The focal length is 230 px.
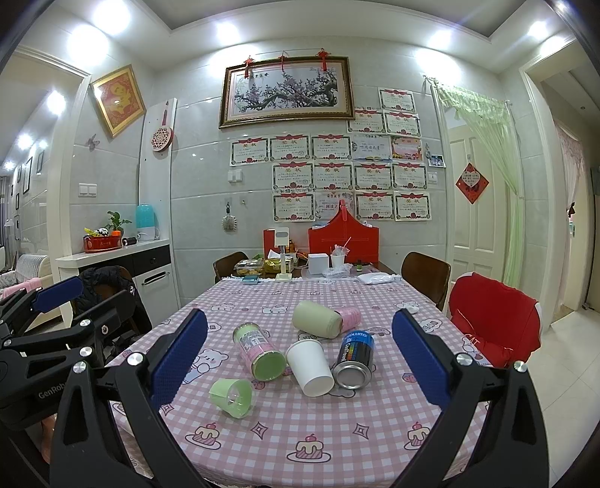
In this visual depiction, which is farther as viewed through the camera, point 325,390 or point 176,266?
point 176,266

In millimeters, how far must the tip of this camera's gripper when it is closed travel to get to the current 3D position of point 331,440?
247

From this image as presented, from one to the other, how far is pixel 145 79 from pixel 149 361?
238.7 cm

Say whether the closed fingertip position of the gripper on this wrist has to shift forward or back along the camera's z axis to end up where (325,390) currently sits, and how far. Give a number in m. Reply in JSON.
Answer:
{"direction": "forward", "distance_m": 0.193}

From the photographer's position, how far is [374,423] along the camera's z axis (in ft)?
0.81

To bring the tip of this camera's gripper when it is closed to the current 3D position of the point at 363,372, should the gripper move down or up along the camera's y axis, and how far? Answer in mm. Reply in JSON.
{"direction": "down", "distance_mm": 161}

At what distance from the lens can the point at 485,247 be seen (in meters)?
1.76

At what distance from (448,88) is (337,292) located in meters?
1.83

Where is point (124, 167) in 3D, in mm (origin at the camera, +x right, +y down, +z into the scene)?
(-1361, -610, 1360)

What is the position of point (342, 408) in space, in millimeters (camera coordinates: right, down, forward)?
(67, 252, 289)

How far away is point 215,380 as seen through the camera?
355 millimetres

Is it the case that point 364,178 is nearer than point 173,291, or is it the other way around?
point 364,178

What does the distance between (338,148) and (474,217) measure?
1619 mm

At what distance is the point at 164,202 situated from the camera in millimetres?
1555

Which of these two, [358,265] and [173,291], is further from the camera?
[173,291]

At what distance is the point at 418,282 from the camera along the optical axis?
0.99 meters

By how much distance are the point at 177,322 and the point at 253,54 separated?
1.93 m

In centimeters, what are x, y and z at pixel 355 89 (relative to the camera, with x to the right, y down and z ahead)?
(41.0, -112.0, 136.1)

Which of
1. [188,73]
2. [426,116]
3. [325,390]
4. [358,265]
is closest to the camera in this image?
[325,390]

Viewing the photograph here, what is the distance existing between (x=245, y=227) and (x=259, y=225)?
0.328ft

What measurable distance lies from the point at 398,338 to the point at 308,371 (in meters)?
0.27

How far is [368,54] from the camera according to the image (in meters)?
1.30

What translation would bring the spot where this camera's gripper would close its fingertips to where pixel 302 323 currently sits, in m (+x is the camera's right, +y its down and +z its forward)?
(0.008, 0.148, 0.396)

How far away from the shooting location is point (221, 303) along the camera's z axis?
75.2 cm

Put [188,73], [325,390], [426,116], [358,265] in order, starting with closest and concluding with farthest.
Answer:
[325,390] → [358,265] → [426,116] → [188,73]

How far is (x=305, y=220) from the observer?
1512 millimetres

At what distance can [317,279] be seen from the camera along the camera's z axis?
1.01 metres
